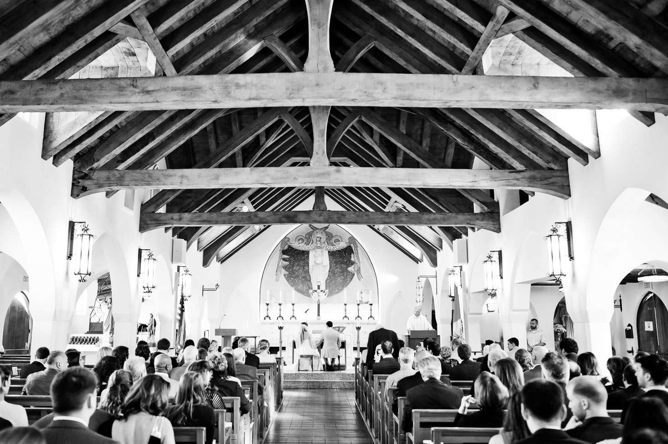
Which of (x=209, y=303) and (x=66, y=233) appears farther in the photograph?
(x=209, y=303)

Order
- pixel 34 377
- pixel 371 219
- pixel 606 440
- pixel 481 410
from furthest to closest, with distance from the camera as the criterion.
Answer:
1. pixel 371 219
2. pixel 34 377
3. pixel 481 410
4. pixel 606 440

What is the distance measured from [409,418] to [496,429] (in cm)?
160

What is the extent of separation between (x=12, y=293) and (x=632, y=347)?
1515 centimetres

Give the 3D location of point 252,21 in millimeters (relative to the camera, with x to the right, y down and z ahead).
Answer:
(-1066, -2617, 7753)

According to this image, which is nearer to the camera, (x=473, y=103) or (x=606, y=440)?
(x=606, y=440)

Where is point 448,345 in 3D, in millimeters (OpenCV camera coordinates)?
(3242, 3497, 17109)

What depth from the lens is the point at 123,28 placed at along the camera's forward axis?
6.32m

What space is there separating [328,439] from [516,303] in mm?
5354

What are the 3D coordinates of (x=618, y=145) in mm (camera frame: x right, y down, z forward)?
(3523, -948, 7590)

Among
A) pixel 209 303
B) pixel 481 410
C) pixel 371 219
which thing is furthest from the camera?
pixel 209 303

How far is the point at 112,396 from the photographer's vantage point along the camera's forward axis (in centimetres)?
382

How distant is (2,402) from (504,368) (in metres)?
3.23

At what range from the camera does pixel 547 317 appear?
1664 centimetres

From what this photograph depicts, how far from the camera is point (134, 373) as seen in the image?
4609 mm

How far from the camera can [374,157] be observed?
13.9m

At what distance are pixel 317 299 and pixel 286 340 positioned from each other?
1761 mm

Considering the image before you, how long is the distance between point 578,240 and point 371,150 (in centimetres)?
601

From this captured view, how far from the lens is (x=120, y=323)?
454 inches

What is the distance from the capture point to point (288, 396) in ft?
42.6

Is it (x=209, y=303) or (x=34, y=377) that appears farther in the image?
(x=209, y=303)

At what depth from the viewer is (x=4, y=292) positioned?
12441mm

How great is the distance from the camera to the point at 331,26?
9.23 metres
